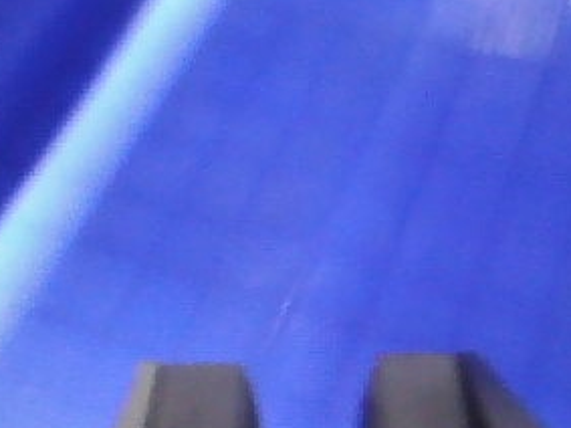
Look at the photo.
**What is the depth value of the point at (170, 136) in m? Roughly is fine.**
0.46 m

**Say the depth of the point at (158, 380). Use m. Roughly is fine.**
0.11 m

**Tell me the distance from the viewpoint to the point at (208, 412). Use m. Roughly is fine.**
0.10 m

